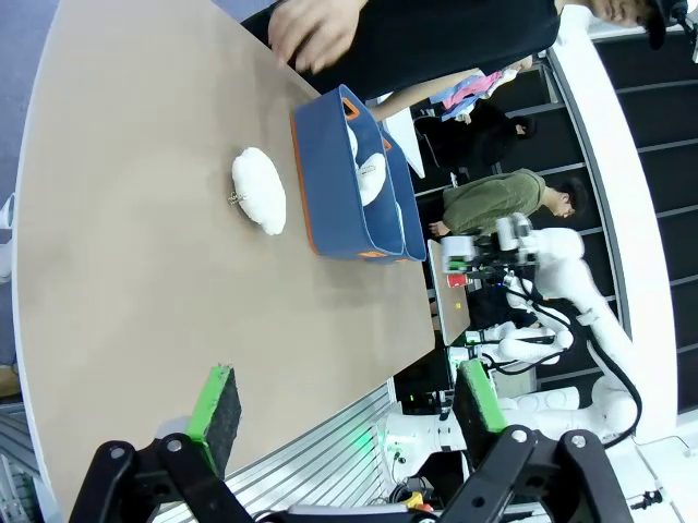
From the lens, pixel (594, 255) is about 3.860 m away.
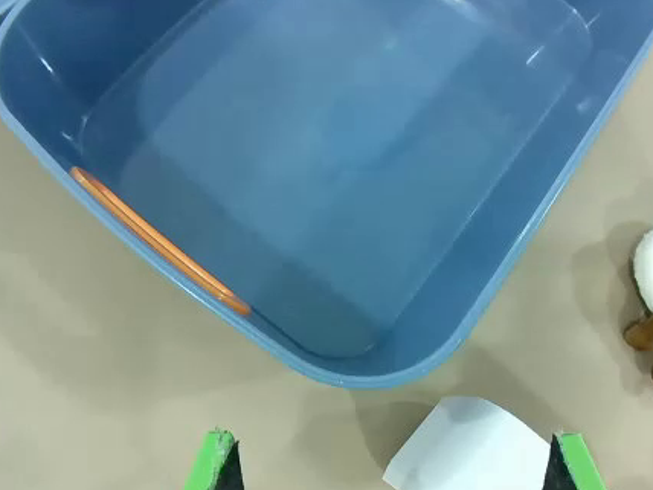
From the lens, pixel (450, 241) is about 0.258 m away.
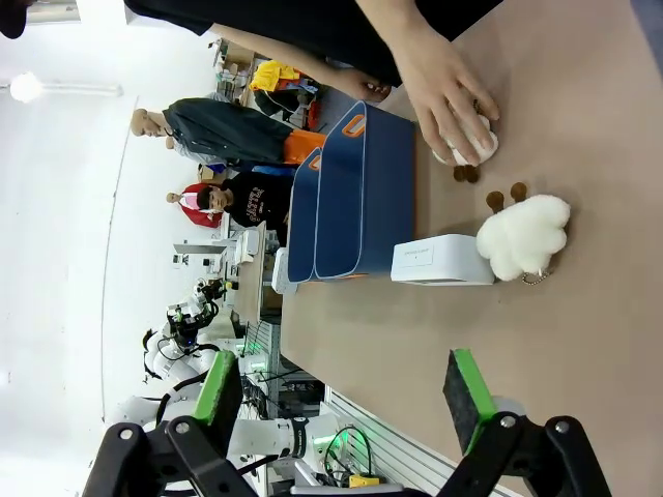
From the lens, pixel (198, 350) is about 1.233 m away.
